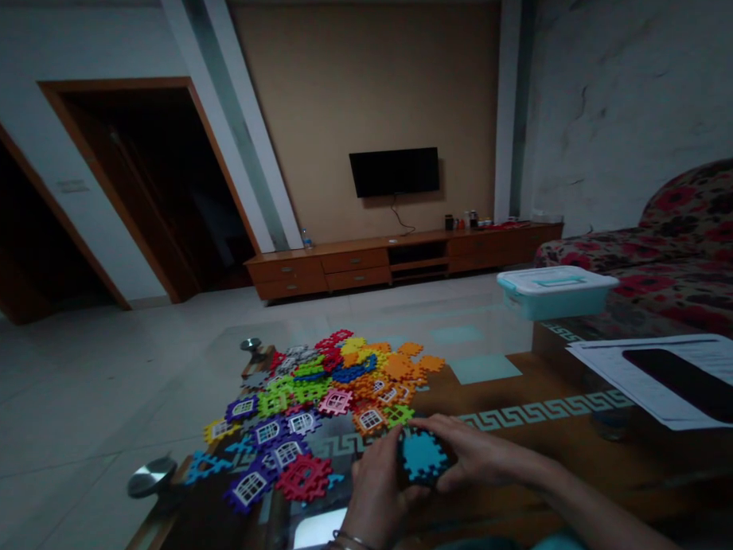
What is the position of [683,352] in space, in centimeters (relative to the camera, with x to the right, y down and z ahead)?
(62.7, 20.4, 45.7)

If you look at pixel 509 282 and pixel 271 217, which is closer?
pixel 509 282

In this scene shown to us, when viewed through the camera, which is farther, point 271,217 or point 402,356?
point 271,217

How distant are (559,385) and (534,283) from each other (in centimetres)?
46.6

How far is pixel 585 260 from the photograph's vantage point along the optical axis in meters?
1.037

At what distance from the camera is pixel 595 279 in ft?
2.046

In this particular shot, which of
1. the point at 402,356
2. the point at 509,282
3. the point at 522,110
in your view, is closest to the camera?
the point at 402,356

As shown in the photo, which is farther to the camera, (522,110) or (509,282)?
(522,110)

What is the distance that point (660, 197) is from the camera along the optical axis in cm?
124.5

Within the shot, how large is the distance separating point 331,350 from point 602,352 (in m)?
0.590

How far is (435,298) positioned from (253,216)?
1689 mm

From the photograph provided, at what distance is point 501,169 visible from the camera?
7.514 feet

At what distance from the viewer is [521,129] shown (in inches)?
81.06

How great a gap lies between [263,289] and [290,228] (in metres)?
0.716

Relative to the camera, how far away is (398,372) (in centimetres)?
50.0

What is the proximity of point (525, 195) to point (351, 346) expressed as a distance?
2.696 metres

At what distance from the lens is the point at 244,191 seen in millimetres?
1986

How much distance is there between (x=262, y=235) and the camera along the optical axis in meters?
2.157

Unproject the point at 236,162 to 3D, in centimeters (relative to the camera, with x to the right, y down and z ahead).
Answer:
(-91.8, -106.5, 185.7)

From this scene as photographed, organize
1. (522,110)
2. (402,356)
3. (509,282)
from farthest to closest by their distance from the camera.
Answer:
(522,110) > (509,282) > (402,356)

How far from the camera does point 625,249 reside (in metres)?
1.103

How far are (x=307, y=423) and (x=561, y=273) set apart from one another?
2.552 ft

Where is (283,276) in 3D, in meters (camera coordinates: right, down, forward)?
(-0.620, 0.011, 1.940)
